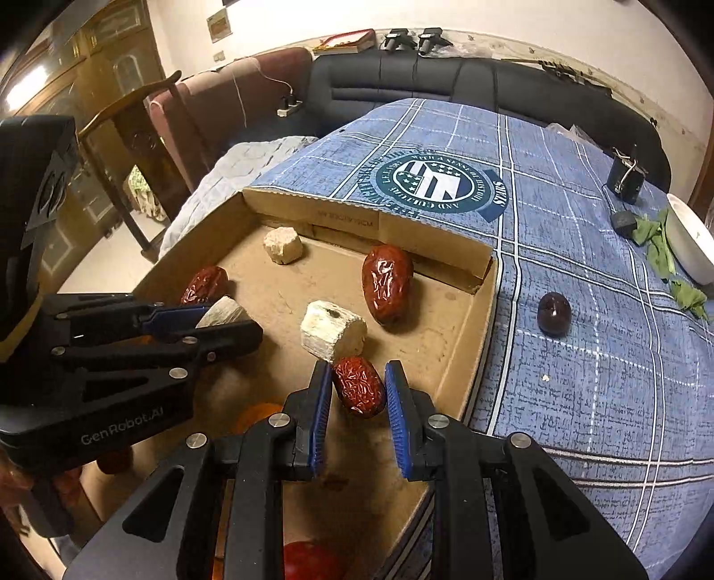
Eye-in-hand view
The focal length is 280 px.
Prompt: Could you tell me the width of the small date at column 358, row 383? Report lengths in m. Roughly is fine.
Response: 0.02 metres

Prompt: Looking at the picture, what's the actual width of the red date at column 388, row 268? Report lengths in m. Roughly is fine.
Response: 0.03 metres

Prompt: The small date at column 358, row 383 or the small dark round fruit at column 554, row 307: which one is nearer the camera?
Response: The small date

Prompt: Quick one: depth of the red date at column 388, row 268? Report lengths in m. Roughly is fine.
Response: 0.15 metres

